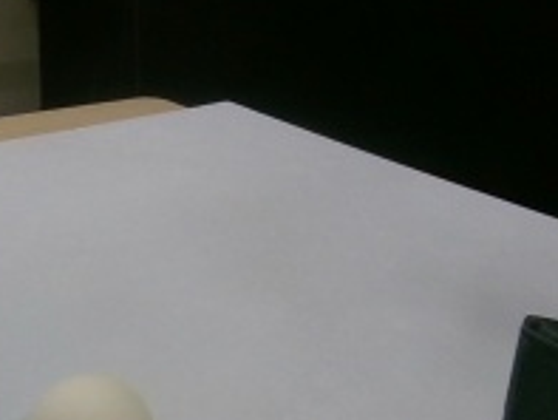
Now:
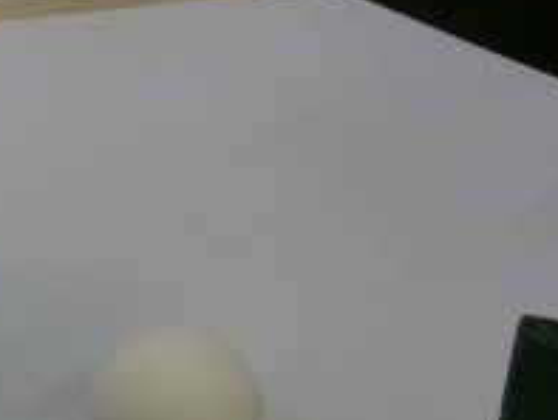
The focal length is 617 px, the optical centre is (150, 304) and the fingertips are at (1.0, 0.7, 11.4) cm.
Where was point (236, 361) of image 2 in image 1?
[136, 397]
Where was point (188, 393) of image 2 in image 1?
[95, 416]
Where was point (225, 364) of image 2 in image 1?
[127, 397]
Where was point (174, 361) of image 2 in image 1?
[85, 396]
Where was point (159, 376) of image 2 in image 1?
[75, 406]
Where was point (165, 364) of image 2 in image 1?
[79, 398]
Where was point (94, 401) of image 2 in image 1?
out of view
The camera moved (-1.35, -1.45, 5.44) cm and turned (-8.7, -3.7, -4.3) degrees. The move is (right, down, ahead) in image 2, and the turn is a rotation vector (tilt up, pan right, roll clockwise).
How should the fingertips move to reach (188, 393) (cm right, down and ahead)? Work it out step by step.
Match in image 1: (95, 416)
Lens distortion: small
With the camera's turn undone = (95, 416) rotated by (8.7, 3.7, 4.3) degrees = (131, 318)
Shift in y = 318 − 393 = -75 px
Pixels from centre = 318 − 304 = 14 px
Depth = (focal length × move down − pixels from centre × move ahead) ÷ shift = (617 × (-1.45) − 14 × 5.44) ÷ (-75) = (-894.65 − 76.16) ÷ (-75) = -970.81 ÷ (-75) = 12.9 cm
Right of the camera = (x − centre x) × depth ÷ focal length = (188 − 150) × 12.9 ÷ 617 = 0.8 cm
Down from the camera = (y − centre y) × depth ÷ focal length = (393 − 304) × 12.9 ÷ 617 = 1.9 cm
From the fingertips = (right, down, depth) − fingertips = (0.8, 1.9, 12.9) − (1.0, 0.7, 11.4) = (-0.2, 1.2, 1.5) cm
Between the fingers? maybe
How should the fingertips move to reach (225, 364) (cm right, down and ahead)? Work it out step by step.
Match in image 1: (127, 397)
Lens distortion: small
With the camera's turn undone = (127, 397) rotated by (8.7, 3.7, 4.3) degrees = (164, 302)
Shift in y = 302 − 364 = -62 px
Pixels from centre = 302 − 304 = -2 px
Depth = (focal length × move down − pixels from centre × move ahead) ÷ shift = (617 × (-1.45) − (-2) × 5.44) ÷ (-62) = (-894.65 − (-10.88)) ÷ (-62) = -883.77 ÷ (-62) = 14.3 cm
Right of the camera = (x − centre x) × depth ÷ focal length = (225 − 150) × 14.3 ÷ 617 = 1.7 cm
Down from the camera = (y − centre y) × depth ÷ focal length = (364 − 304) × 14.3 ÷ 617 = 1.4 cm
From the fingertips = (right, down, depth) − fingertips = (1.7, 1.4, 14.3) − (1.0, 0.7, 11.4) = (0.7, 0.7, 2.9) cm
Between the fingers? no
